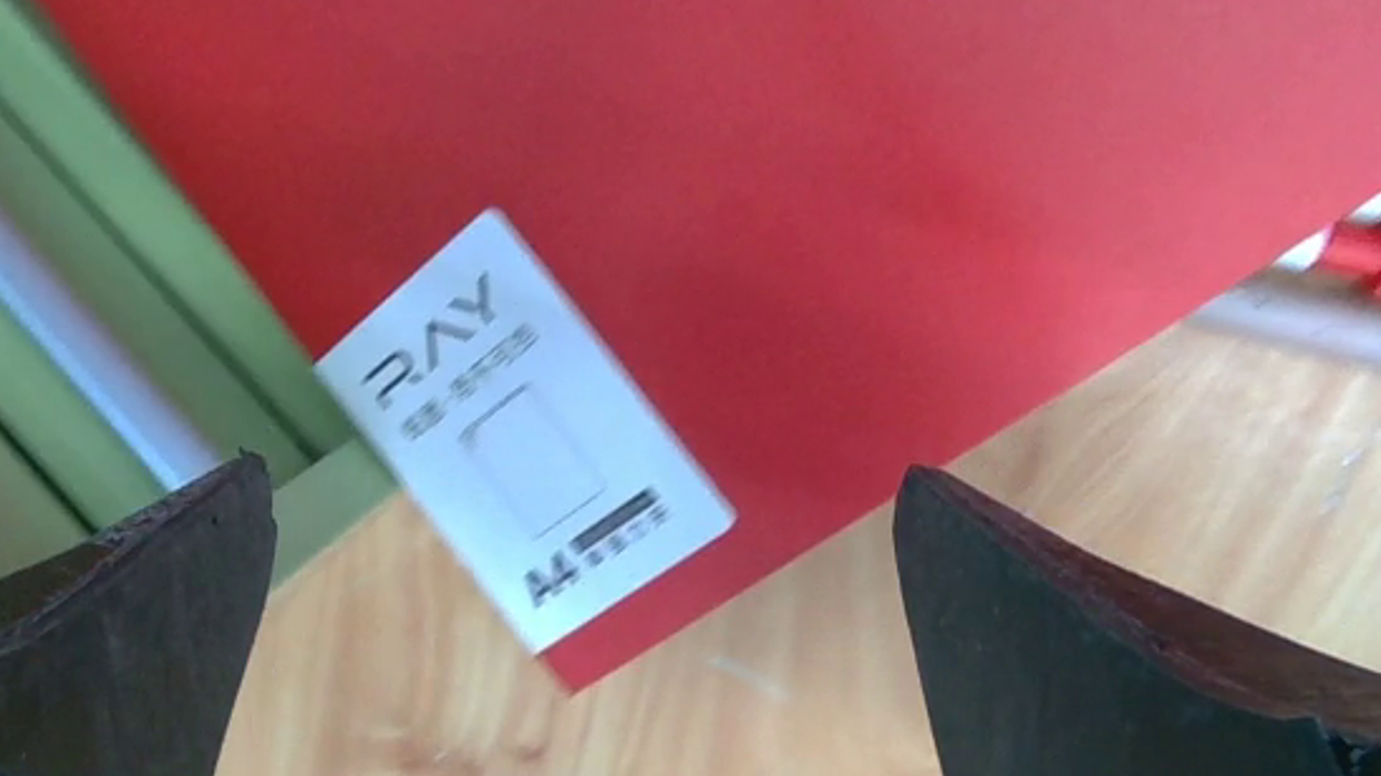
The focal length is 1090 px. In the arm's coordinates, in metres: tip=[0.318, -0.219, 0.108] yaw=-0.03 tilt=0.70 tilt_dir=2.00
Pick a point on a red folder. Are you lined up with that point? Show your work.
Red folder: at (911, 41)
Going straight down, the gripper lands at: (708, 359)
Error right in the image ≈ 0.033 m
Error up in the image ≈ 0.060 m
Image right, in the arm's axes = (cos(yaw), sin(yaw)) = (cos(-0.03), sin(-0.03)) = (1.000, -0.030)
Image up, in the arm's axes = (-sin(yaw), cos(yaw)) = (0.030, 1.000)
Move = error right × image right + error up × image up = 0.033 × (1.000, -0.030) + 0.060 × (0.030, 1.000) = (0.035, 0.059) m
Goal = tip + move = (0.318, -0.219) + (0.035, 0.059) = (0.353, -0.160) m
Distance to move = √(0.035² + 0.059²) = 0.069 m
Lined up (within 0.02 m)? 0.069 ≥ 0.02, so no
